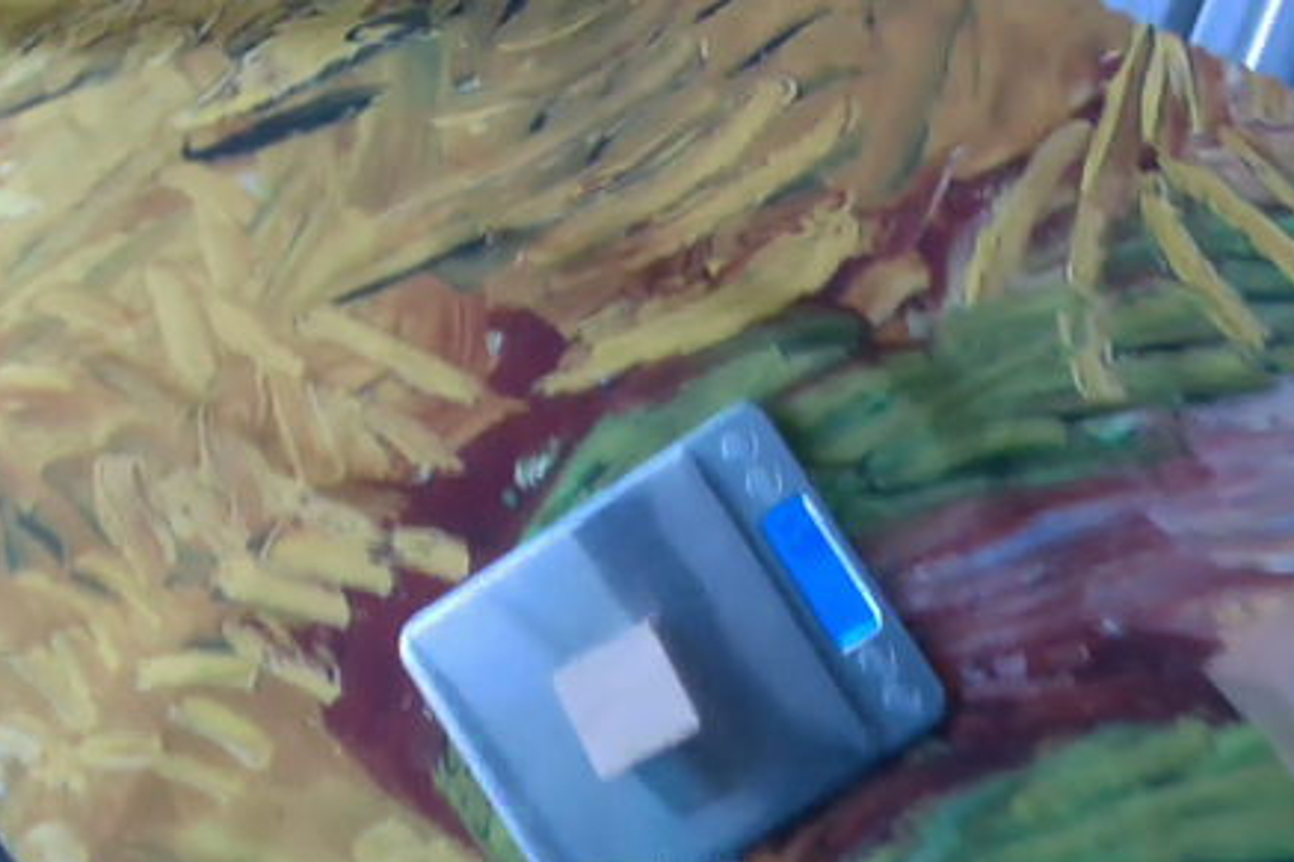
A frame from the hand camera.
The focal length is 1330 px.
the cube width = 31 millimetres.
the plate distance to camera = 379 millimetres.
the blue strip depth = 381 millimetres.
